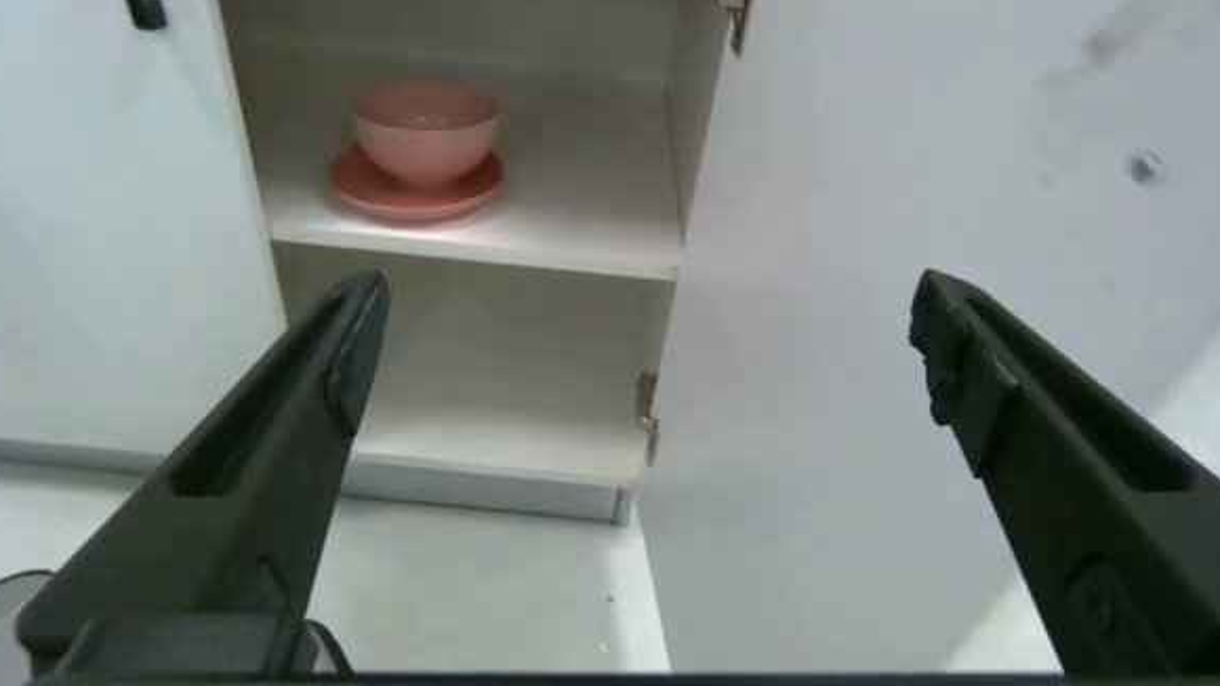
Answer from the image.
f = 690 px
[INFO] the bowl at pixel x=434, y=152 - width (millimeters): 127
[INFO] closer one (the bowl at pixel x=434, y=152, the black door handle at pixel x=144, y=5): black door handle
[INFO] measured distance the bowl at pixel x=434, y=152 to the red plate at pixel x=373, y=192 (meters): 0.070
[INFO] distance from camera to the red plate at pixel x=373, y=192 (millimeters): 639
